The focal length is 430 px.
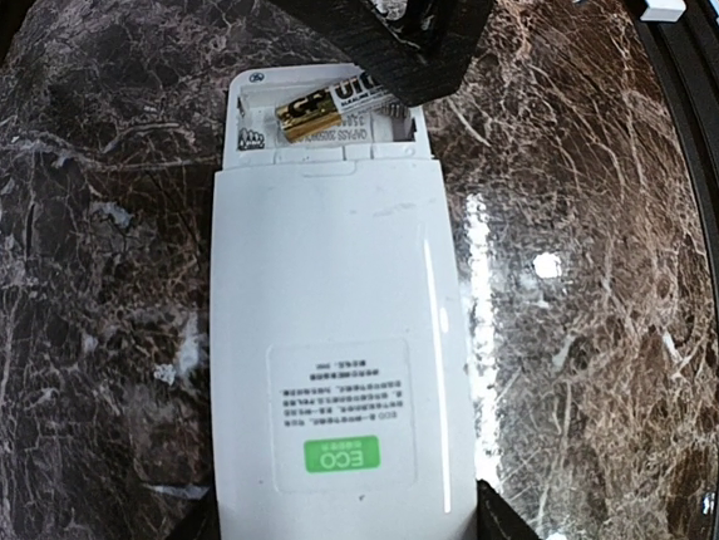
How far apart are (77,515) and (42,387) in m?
0.038

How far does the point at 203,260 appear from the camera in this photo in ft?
0.354

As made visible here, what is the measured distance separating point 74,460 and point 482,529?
106 millimetres

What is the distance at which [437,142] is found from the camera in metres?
0.121

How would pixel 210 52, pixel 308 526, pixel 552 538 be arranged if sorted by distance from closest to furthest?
1. pixel 308 526
2. pixel 552 538
3. pixel 210 52

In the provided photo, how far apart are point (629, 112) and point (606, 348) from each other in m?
0.088

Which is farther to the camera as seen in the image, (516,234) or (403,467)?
(516,234)

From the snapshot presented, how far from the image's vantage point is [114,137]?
0.115 meters

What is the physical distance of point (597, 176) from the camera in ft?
0.403

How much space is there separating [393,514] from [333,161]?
3.07 inches

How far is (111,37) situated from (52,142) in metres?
0.047

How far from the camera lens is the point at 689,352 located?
111mm

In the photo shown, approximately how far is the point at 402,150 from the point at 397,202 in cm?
1.6

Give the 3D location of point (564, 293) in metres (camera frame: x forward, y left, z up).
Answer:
(0.113, -0.058, -0.006)

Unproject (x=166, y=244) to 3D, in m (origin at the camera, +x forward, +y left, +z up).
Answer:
(0.108, 0.052, 0.007)

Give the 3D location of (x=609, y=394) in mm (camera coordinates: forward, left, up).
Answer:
(107, -72, -35)

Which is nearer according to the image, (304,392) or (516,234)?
(304,392)

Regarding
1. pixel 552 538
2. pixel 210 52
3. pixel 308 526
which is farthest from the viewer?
pixel 210 52

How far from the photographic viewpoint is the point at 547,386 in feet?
0.349

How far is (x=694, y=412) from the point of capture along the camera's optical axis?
10.7 cm

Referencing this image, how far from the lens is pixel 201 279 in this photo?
0.107 meters

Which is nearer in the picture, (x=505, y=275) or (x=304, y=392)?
(x=304, y=392)

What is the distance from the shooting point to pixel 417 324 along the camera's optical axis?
3.46 inches
